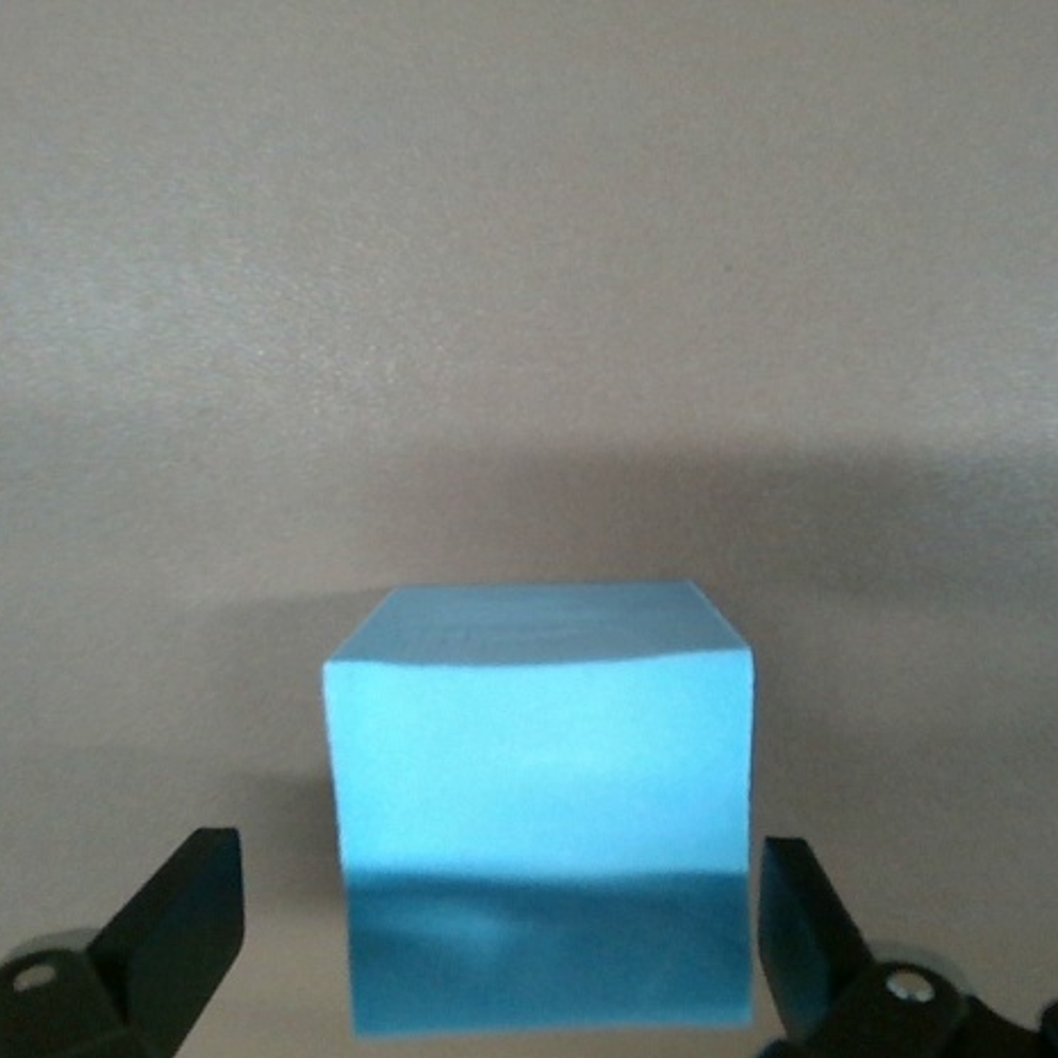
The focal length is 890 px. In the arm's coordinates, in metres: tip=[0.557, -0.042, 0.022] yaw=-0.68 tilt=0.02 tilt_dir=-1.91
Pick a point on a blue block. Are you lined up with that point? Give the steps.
Blue block: pixel (542, 740)
Spot straight below the gripper: (502, 889)
Gap right in the picture ≈ 0.009 m
Gap up in the picture ≈ 0.042 m
Picture right, in the arm's axes = (cos(yaw), sin(yaw)) = (cos(-0.68), sin(-0.68)) = (0.778, -0.629)
Picture up, in the arm's axes = (-sin(yaw), cos(yaw)) = (0.629, 0.778)
Move = gap right * picture right + gap up * picture up = 0.009 * (0.778, -0.629) + 0.042 * (0.629, 0.778) = (0.033, 0.027) m
New position = tip + move = (0.557, -0.042) + (0.033, 0.027) = (0.590, -0.015) m
Distance to move = sqrt(0.033^2 + 0.027^2) = 0.043 m
Lined up (within 0.02 m)? 0.043 >= 0.02, so no
